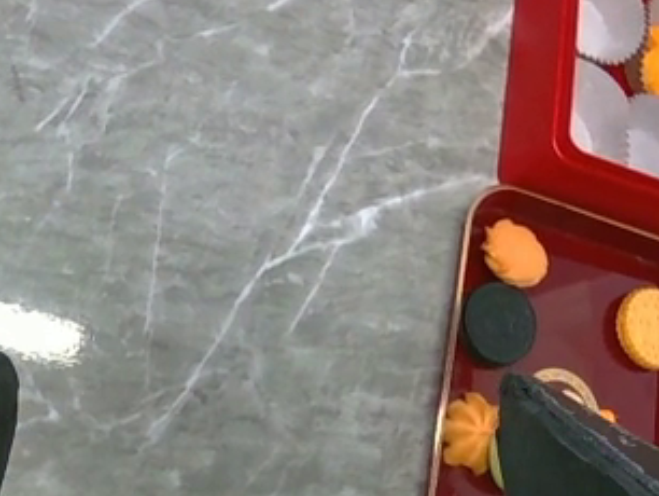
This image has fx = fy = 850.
whats closer to the camera the spot at (614, 61) or the spot at (235, 277) The spot at (235, 277).
Which is further off, the spot at (26, 154) or the spot at (438, 164)? The spot at (438, 164).
Need depth of the spot at (108, 430) from the camera. Measure in centimeters. A rough figure will do. Say it as you would aloud. Thirty-nine centimetres.
how far is it the spot at (287, 117) to the spot at (614, 61)
Measure in centimeters. A rough figure will do. Say it as you would aloud. Twenty-one centimetres.
how far away is the spot at (524, 453) from the camera in this shot
Measure in centimeters. A rough figure will do. Say it as you would aloud. Thirteen centimetres.
How far is the spot at (287, 117) from me, looking through this camera? Measure in centimeters. A rough figure will do. Say it as you would aloud. Forty-seven centimetres.
Estimate the real-world distance between the spot at (235, 277) and the spot at (108, 430). Measure in centimeters. A rough figure will do. Say it as you would aloud. Ten centimetres.
I'm wondering how far the spot at (438, 164) is from the spot at (26, 154). Measure in centimeters. A rough figure will do. Say it as you would aloud. Twenty-three centimetres.
